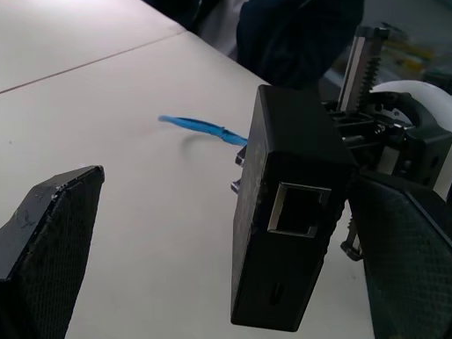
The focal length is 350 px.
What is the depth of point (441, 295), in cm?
6.2
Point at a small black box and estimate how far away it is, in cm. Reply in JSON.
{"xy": [299, 167], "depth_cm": 8.3}
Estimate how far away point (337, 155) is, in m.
0.084
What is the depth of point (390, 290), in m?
0.077
